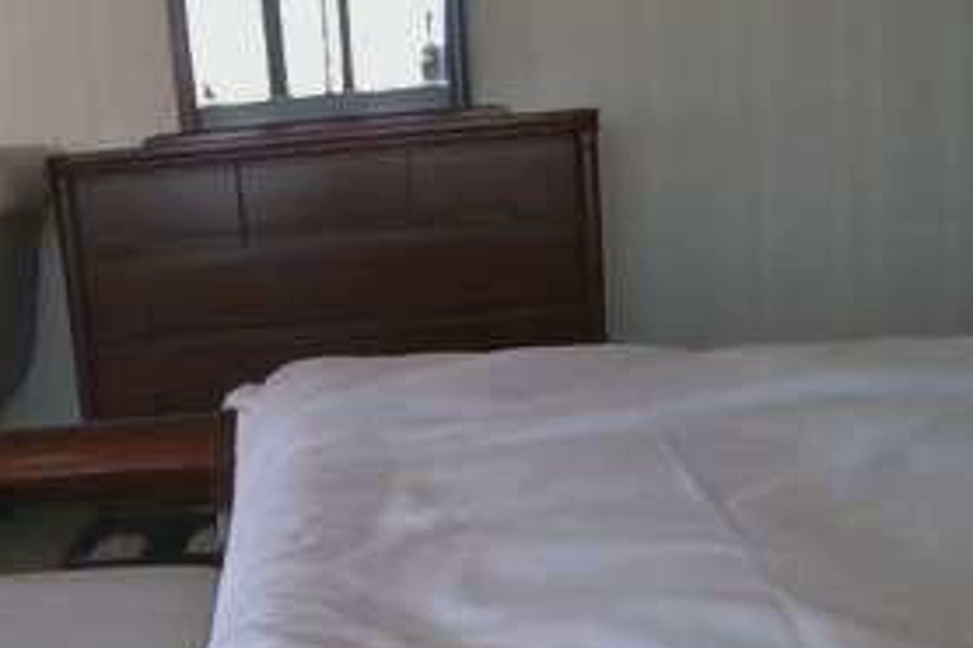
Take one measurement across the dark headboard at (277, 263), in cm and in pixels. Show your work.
Actual size: about 113.5 cm
Edge pixels: (69, 287), (601, 228)
Size in pixels = sqrt((601 - 69)^2 + (287 - 228)^2) = 535 px
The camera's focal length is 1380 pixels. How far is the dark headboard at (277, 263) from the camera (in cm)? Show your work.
Depth = focal length * actual size / size in pixels = 1380 * 113.5 / 535 = 292.8 cm
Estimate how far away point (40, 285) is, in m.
3.233
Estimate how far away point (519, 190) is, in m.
2.881
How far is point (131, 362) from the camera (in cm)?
298.7
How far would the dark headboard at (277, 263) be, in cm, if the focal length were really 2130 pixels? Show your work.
Depth = focal length * actual size / size in pixels = 2130 * 113.5 / 535 = 451.9 cm
